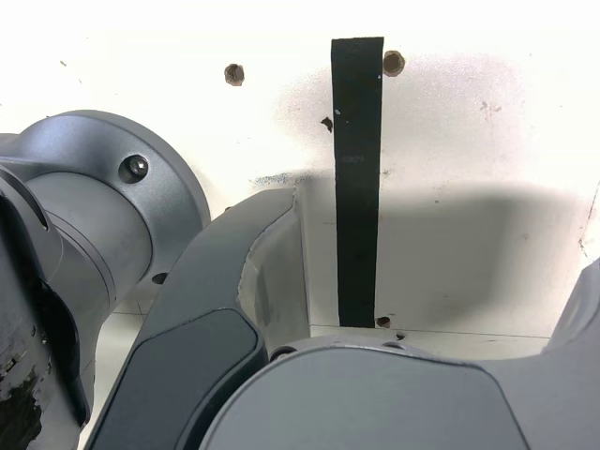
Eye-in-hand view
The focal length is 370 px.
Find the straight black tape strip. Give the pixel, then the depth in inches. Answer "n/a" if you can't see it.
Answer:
(x=356, y=179), 6.6 inches
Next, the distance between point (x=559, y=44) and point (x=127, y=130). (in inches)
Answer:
roughly 6.9 inches
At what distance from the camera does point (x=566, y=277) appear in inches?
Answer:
roughly 7.0 inches
